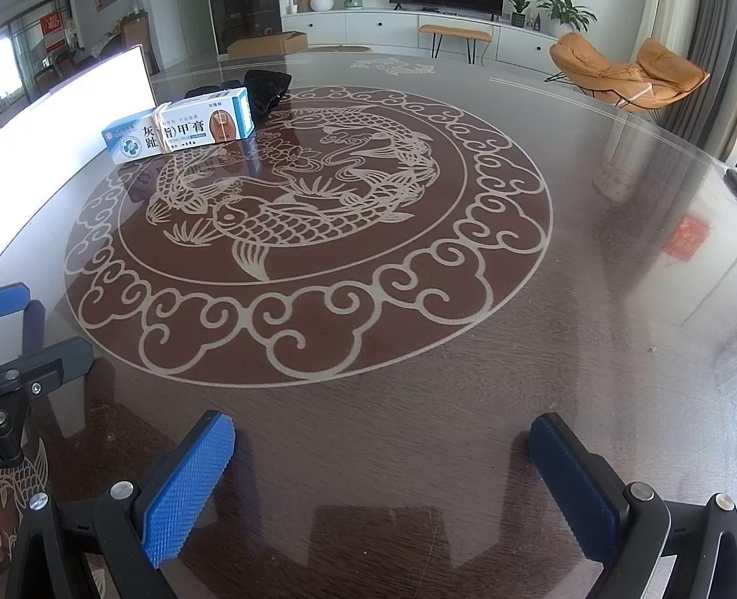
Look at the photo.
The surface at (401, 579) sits 8.4 centimeters from the camera.
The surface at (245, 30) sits 244.9 centimeters from the camera.
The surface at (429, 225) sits 18.4 centimeters from the camera.
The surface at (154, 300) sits 15.7 centimeters from the camera.
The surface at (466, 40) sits 201.9 centimeters from the camera.
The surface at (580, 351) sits 13.4 centimeters from the camera.
